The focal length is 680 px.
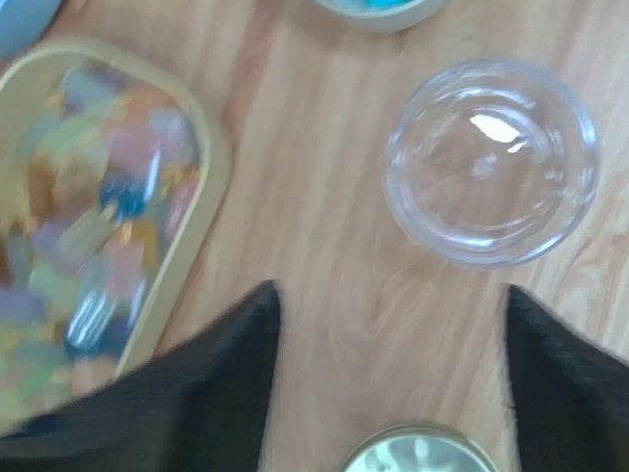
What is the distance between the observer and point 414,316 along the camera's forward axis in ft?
1.061

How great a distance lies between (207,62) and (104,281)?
0.376ft

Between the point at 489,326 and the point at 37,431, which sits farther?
the point at 489,326

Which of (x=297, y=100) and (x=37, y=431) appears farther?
(x=297, y=100)

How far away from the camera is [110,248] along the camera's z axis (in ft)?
1.070

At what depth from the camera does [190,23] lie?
0.334 meters

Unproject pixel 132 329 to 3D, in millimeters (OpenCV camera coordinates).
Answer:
(-83, 43, 328)

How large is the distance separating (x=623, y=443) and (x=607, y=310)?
0.261 m

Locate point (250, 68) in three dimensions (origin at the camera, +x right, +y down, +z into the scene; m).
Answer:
(-0.030, -0.081, 0.330)

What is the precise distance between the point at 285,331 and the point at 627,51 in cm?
21.1

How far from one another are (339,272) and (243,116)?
89 millimetres

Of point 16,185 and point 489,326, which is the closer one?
point 489,326

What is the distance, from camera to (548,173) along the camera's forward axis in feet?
1.012

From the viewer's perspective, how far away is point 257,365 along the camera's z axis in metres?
0.125

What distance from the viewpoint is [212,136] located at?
1.001ft

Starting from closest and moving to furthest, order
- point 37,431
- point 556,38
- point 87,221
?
1. point 37,431
2. point 556,38
3. point 87,221

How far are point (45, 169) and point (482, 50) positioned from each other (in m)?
0.216

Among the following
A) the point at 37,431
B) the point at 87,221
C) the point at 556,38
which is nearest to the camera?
the point at 37,431

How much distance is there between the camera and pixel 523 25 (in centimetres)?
30.6

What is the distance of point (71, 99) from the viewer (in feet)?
1.087

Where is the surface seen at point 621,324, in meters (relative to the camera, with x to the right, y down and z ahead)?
(0.145, 0.042, 0.306)

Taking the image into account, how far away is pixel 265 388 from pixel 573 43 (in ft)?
0.804

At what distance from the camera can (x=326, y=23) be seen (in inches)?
12.70
